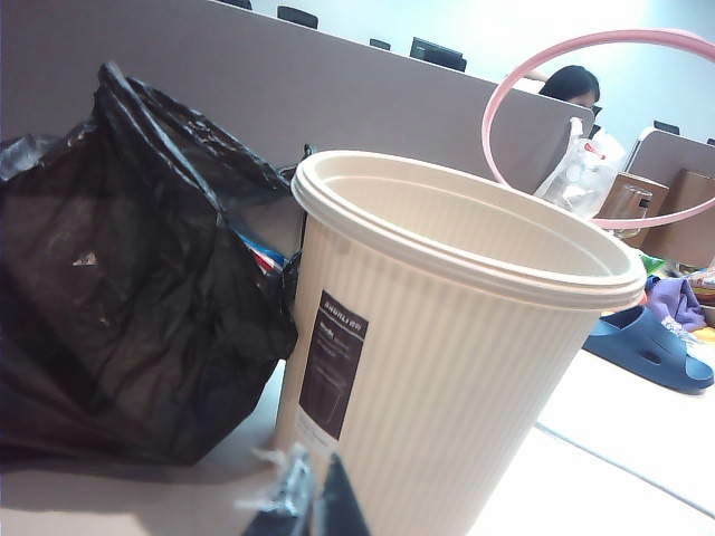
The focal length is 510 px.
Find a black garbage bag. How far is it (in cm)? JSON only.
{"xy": [148, 332], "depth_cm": 31.5}
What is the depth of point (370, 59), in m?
0.779
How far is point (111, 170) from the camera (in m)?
0.318
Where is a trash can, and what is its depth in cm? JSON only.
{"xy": [453, 290], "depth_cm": 27.2}
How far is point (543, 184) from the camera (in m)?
1.040
